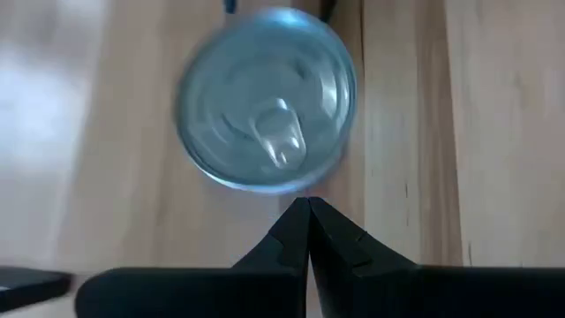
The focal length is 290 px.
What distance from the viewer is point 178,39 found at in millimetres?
181

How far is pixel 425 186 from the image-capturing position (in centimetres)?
13.9

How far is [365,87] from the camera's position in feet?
0.51

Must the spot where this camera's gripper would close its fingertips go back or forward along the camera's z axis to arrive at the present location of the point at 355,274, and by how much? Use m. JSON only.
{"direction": "back", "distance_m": 0.053}

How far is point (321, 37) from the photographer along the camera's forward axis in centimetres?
13.4

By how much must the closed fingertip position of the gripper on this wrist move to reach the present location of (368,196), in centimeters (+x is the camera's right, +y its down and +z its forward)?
(3.2, -0.2, 3.2)

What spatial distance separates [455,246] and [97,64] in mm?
235

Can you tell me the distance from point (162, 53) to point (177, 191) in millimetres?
90

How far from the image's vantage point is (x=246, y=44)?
14.0 centimetres

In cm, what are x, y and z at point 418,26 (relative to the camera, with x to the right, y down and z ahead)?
(7.4, -7.4, 15.6)

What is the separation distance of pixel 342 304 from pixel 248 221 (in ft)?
0.30

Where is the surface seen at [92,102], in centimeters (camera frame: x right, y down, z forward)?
(-12.3, -3.8, 18.2)

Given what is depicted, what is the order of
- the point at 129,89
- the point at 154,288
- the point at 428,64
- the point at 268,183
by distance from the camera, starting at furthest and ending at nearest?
the point at 129,89 → the point at 428,64 → the point at 268,183 → the point at 154,288

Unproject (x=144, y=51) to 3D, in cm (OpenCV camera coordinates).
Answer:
(-9.1, -7.1, 18.4)

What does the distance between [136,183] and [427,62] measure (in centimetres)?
17.5

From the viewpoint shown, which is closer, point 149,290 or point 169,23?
point 149,290

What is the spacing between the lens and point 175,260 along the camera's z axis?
0.15 metres

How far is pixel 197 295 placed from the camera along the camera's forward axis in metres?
0.04

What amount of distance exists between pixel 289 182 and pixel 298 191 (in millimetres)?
21

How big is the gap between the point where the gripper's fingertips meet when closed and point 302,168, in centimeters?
2.6

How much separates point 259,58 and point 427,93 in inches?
3.47

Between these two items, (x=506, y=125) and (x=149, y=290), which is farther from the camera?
(x=506, y=125)

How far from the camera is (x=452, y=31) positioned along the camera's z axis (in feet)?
0.50

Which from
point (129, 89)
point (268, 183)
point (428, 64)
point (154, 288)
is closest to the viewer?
point (154, 288)

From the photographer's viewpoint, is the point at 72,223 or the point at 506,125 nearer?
the point at 506,125

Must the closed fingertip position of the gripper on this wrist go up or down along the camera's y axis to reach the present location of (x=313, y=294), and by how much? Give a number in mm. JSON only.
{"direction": "down", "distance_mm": 45}

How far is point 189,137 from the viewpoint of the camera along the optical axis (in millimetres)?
132
